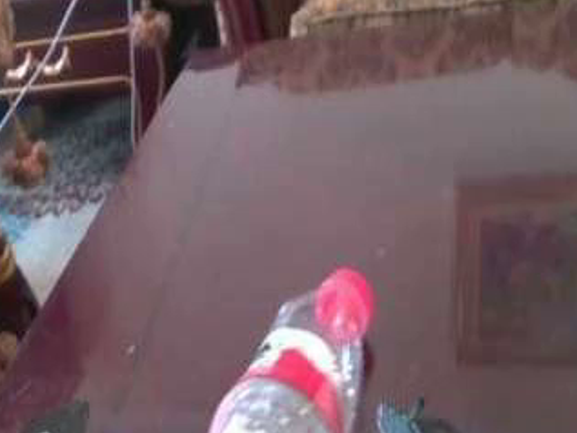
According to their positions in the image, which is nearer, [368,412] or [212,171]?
[368,412]

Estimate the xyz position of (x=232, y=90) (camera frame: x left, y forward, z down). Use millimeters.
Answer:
(74, 755, -122)

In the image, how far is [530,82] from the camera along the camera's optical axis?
0.661 metres

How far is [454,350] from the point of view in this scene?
14.95 inches

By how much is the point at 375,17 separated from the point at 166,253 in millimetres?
829

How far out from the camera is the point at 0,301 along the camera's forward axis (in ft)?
3.336

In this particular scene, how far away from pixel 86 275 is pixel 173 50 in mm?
976

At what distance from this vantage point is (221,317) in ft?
1.390

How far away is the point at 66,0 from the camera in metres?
1.398

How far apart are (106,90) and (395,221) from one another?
114.8 centimetres

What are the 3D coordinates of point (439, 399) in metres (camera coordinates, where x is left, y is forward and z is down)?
(-0.084, 0.350, 0.078)

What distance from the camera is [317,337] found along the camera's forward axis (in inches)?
12.18

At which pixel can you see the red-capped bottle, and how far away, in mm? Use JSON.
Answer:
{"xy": [288, 388], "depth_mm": 263}

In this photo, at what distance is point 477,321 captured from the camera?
0.396 meters

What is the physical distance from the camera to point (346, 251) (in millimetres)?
467

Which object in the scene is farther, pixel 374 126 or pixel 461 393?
pixel 374 126

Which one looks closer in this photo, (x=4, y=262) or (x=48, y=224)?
(x=4, y=262)

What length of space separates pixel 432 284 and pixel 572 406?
111mm
